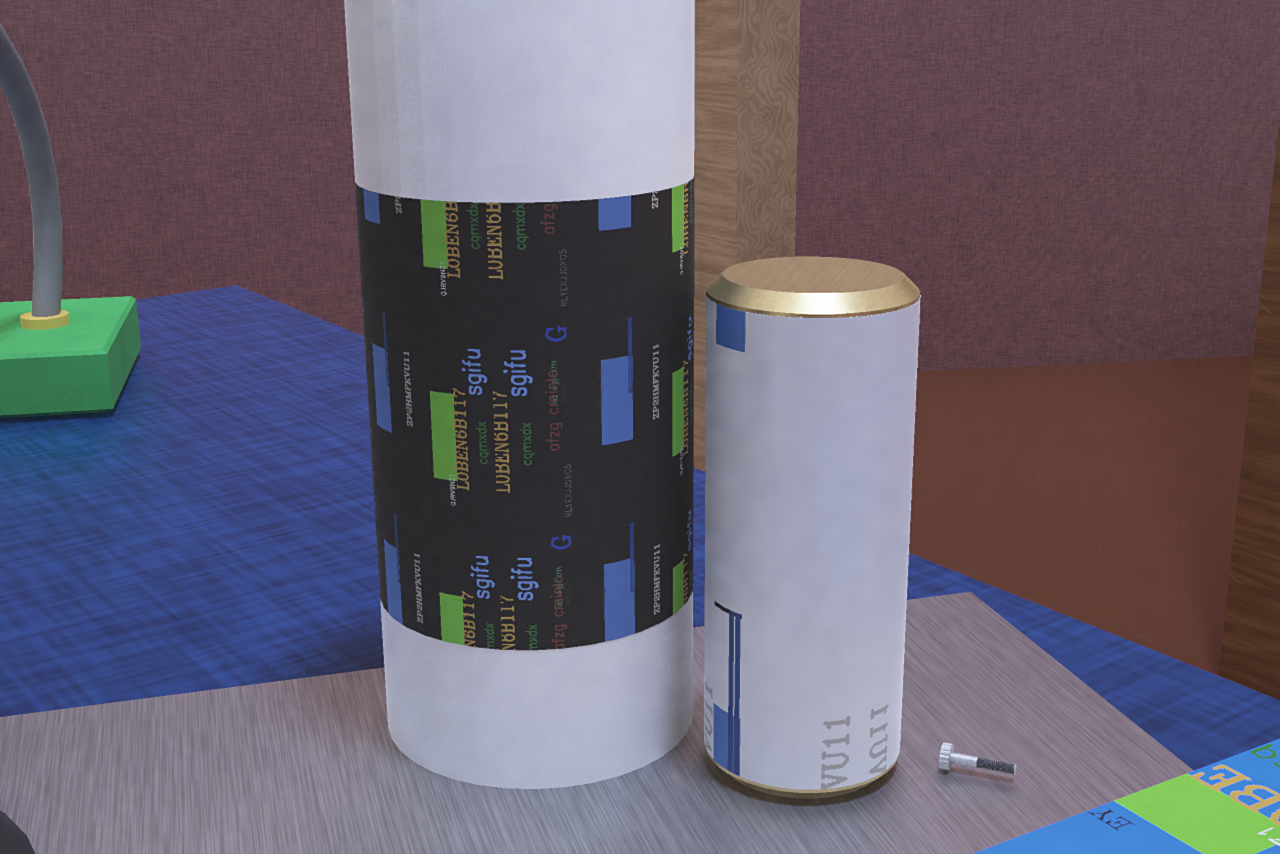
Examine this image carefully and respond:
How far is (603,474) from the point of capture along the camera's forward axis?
39.8 cm

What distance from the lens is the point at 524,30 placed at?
36.2cm

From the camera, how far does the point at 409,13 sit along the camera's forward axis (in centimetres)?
36.7

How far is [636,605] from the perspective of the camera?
0.414 meters

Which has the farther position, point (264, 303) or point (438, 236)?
point (264, 303)

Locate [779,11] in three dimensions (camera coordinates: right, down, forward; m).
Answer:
(0.156, -0.466, 1.783)

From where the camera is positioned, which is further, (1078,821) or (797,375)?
(797,375)

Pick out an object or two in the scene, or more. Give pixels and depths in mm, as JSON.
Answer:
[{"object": "bolt", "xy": [971, 761], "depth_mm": 423}]

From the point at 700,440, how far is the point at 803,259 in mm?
1534

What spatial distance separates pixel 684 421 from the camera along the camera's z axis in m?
0.418

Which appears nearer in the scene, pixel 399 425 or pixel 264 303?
pixel 399 425

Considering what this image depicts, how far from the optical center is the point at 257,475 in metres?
0.673

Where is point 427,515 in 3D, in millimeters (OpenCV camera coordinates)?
(-54, 23, 404)

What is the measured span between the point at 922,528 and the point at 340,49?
134.1 cm

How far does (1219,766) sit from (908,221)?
2.759 meters

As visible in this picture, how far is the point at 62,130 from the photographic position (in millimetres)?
2785

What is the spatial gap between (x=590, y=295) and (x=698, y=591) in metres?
0.192

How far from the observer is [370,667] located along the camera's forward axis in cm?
49.5
